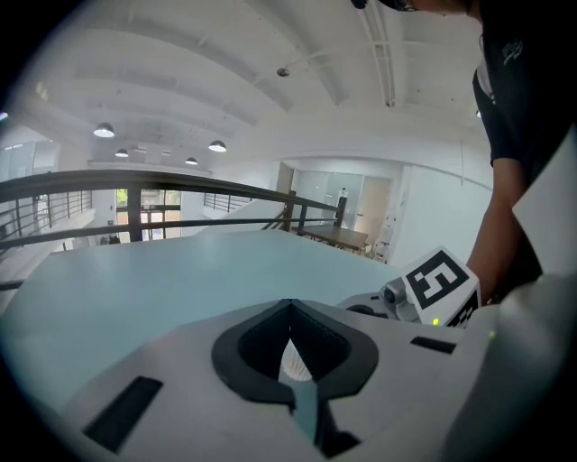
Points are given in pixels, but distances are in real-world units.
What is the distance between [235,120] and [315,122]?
98.04 inches

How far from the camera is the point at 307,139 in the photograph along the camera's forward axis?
3.02 m

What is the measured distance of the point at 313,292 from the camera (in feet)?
1.11

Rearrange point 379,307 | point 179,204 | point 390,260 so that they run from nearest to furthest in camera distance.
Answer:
point 379,307, point 390,260, point 179,204

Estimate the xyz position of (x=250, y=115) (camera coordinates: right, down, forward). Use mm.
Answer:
(-1197, -3576, 3351)

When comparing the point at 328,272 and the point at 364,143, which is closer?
the point at 328,272

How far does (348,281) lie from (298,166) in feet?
15.57

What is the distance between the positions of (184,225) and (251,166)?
4430 millimetres

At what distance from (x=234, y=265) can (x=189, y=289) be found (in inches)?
6.37

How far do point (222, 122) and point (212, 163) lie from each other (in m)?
2.35

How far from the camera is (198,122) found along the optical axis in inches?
123.95

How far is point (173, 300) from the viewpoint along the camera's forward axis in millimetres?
206

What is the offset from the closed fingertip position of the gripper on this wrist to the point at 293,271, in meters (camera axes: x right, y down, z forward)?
(0.006, 0.077, 0.332)

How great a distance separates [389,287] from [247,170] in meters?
5.11

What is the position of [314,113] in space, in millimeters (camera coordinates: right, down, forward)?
(638, -3028, 2785)

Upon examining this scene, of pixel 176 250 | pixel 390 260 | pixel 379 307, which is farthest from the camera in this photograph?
pixel 390 260

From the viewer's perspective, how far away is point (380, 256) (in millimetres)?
3041

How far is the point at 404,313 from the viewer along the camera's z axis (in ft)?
0.35

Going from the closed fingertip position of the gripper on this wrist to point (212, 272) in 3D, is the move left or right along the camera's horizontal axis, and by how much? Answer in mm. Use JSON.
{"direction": "left", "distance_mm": 218}

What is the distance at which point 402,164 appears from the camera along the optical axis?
212.3 cm

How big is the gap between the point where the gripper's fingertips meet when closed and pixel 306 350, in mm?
45

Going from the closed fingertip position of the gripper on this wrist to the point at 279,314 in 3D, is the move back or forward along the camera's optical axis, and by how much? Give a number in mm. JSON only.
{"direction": "back", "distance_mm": 26}

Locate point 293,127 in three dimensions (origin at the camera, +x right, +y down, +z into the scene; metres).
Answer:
(0.119, -2.849, 3.176)

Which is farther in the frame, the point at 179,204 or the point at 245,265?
the point at 179,204

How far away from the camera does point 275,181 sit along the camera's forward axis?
165.27 inches

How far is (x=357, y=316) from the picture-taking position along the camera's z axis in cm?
7.0

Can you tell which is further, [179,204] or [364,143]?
[179,204]
